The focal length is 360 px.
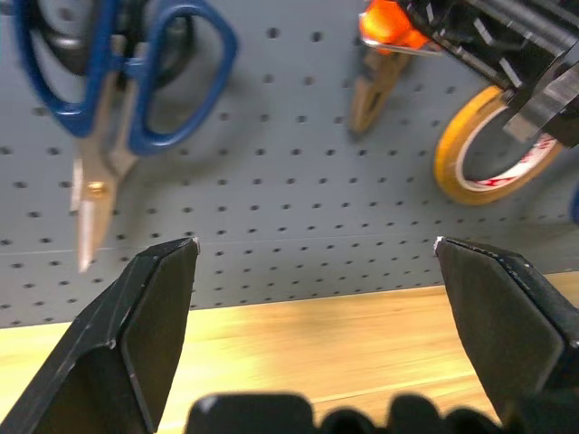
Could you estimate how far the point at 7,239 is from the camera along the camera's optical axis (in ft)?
0.793

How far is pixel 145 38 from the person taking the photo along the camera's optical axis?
15.0cm

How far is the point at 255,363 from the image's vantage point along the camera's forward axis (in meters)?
0.311

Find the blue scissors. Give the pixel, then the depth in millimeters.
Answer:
(109, 118), 166 millimeters

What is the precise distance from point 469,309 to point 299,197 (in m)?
0.189

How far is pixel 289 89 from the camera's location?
0.679 feet

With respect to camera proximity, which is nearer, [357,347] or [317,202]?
[317,202]

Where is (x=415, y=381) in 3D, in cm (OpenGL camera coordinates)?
(11.3, -14.7, -31.9)

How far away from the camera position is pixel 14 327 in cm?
30.8

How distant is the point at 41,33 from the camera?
0.148 meters

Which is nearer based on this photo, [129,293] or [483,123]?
[129,293]

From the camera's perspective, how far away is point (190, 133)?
179 millimetres

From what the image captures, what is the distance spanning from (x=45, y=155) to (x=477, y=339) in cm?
22.9

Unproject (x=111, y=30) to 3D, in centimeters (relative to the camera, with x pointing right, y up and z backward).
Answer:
(-7.2, 7.6, -14.2)

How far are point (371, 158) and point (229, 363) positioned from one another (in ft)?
0.684

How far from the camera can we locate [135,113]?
0.166 metres
